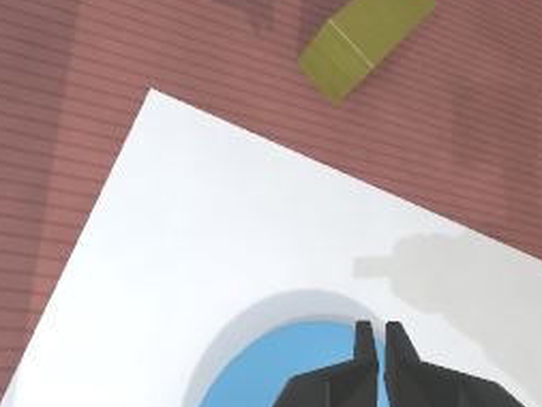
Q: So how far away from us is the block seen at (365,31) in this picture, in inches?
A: 14.0
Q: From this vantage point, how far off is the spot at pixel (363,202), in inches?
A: 15.6
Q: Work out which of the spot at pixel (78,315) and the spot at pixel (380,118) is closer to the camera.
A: spot at pixel (78,315)
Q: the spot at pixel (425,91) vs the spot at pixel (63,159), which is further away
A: spot at pixel (425,91)
